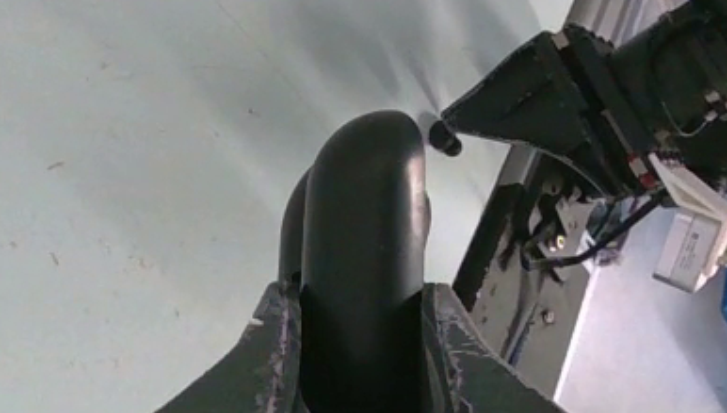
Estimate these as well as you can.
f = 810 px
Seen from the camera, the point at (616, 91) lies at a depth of 0.424m.
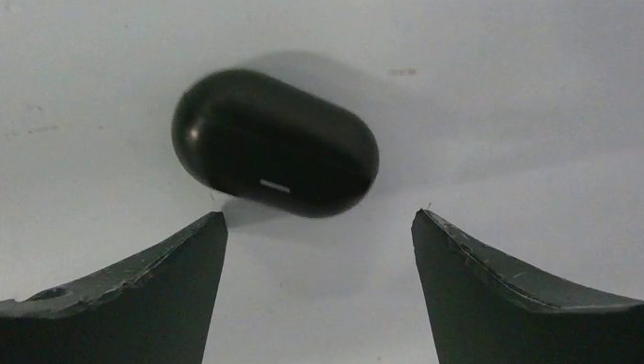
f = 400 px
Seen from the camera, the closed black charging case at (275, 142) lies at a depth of 0.118m.
